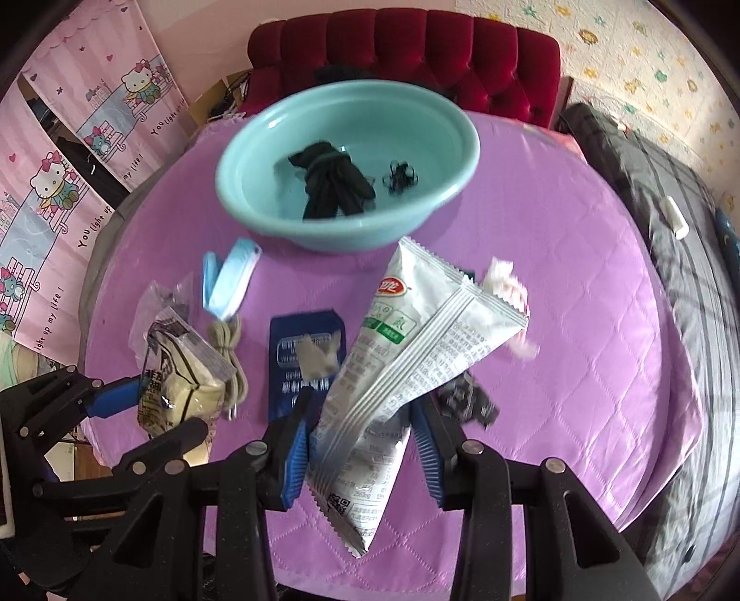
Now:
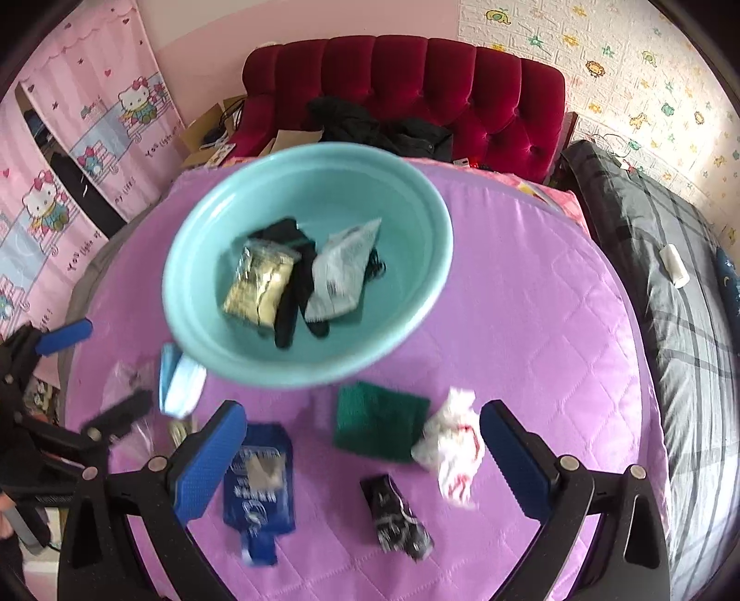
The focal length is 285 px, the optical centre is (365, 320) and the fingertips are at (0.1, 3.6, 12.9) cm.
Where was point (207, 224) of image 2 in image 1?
[253, 143]
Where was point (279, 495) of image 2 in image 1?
[332, 380]
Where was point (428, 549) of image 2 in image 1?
[494, 415]
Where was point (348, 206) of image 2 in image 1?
[378, 132]
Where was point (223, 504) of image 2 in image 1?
[268, 406]
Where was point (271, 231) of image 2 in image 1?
[308, 151]
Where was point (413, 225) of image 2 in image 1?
[441, 138]
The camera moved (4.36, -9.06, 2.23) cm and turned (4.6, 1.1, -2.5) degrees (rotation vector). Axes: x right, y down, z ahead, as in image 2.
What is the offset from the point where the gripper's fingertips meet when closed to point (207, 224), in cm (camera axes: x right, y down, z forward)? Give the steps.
In image 1: (253, 143)
Lens distortion: too large to triangulate
Estimated depth ≈ 26.9 cm
Right of the camera ≈ -17.5 cm
Down from the camera ≈ -10.7 cm
Offset = (right, down, depth) − fingertips = (-17.5, -10.7, 26.9) − (0.1, 3.6, 12.9) = (-17.6, -14.3, 14.0) cm
If I closed now, would that point be between the fingertips? no
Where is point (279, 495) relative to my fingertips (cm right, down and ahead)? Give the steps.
In image 1: (332, 380)
Lens distortion: too large to triangulate
Estimated depth ≈ 22.1 cm
Right of the camera ≈ -8.1 cm
Down from the camera ≈ 16.3 cm
Offset = (right, down, depth) − fingertips = (-8.1, 16.3, 22.1) − (0.1, 3.6, 12.9) = (-8.2, 12.7, 9.2) cm
If I closed now, would that point be between the fingertips? no
